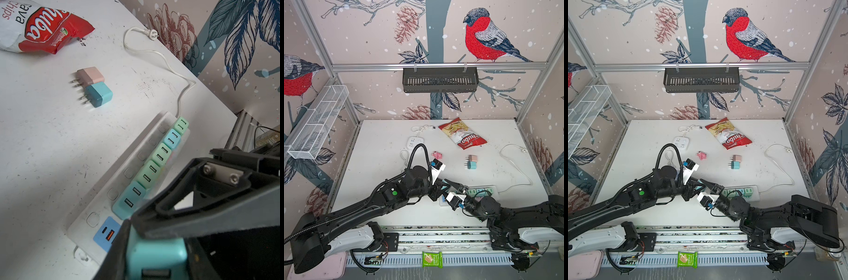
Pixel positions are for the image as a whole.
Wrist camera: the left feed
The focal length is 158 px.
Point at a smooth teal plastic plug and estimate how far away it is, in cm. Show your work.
Pixel: (156, 257)
Opposite edges: (126, 253), (186, 253)
Apparent span = 186 − 126 = 60 px
Real span ≈ 2.6 cm
Depth = focal length × real span / apparent span = 158 × 2.6 / 60 = 6.8 cm
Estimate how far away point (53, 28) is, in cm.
32.7
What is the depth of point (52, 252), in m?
0.212
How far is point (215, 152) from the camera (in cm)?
13.6
